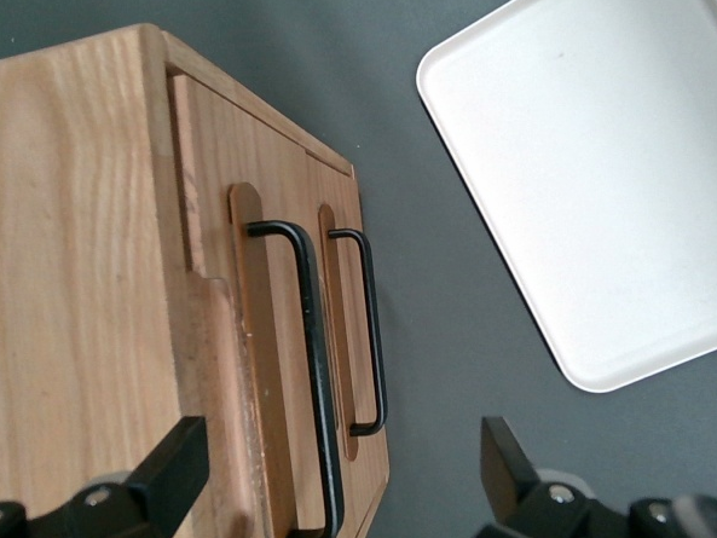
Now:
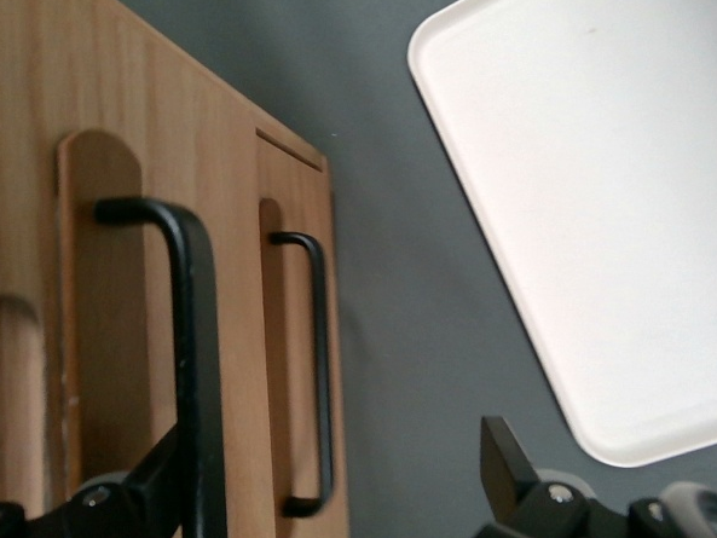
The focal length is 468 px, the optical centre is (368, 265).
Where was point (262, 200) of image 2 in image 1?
[321, 206]
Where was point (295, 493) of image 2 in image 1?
[356, 421]
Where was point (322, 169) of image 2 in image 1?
[351, 176]
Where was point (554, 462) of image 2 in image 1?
[547, 394]
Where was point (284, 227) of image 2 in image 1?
[335, 225]
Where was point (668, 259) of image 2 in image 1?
[627, 232]
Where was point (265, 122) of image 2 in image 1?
[317, 147]
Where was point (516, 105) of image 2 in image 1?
[504, 117]
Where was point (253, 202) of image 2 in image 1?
[315, 209]
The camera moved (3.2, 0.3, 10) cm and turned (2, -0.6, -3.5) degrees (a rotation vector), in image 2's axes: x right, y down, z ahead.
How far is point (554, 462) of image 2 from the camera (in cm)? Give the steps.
Same point in image 1: (547, 394)
Lens distortion: small
Corrected for the turn = (547, 394) rotated by (-2, 0.6, 3.5) degrees = (546, 423)
Parallax in y = 423 − 462 = -39 px
Pixels from centre = 423 − 265 = 158 px
Depth = (focal length × move down − pixels from centre × move ahead) ÷ parallax = (468 × 0.3 − 158 × 10) ÷ (-39) = (140.4 − 1580) ÷ (-39) = -1439.6 ÷ (-39) = 36.9 cm
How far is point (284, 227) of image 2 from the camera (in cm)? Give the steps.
Same point in image 1: (335, 225)
Lens distortion: small
Corrected for the turn = (335, 225) rotated by (-2, 0.6, 3.5) degrees = (342, 240)
Parallax in x = 342 − 284 = 58 px
Pixels from centre = 342 − 368 = -26 px
Depth = (focal length × move right − pixels from centre × move ahead) ÷ parallax = (468 × 3.2 − (-26) × 10) ÷ 58 = (1497.6 − (-260)) ÷ 58 = 1757.6 ÷ 58 = 30.3 cm
